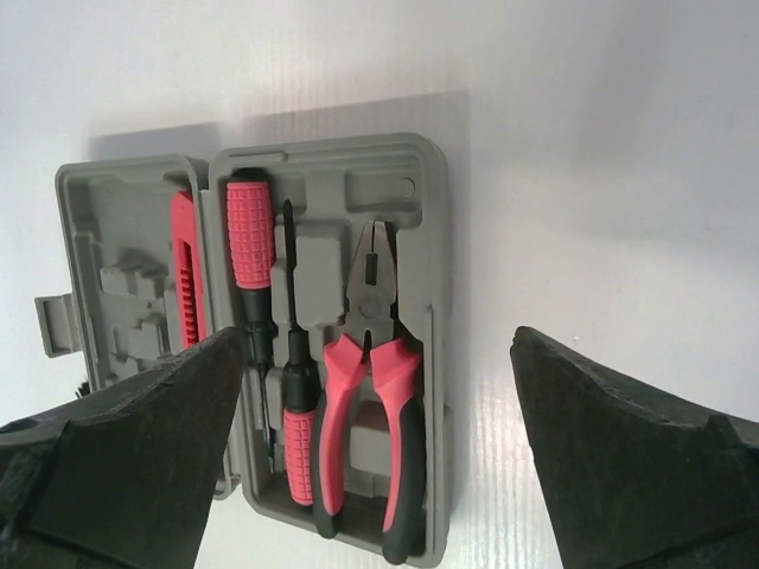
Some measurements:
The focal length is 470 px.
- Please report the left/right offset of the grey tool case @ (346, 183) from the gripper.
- 1.4 cm to the left
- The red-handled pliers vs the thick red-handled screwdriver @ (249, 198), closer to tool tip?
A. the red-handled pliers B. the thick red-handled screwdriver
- A
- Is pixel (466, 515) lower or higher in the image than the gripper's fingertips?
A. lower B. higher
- A
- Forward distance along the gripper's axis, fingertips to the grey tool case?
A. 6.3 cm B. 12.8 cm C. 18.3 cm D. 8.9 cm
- D
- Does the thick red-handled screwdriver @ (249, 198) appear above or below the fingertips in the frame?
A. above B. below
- A
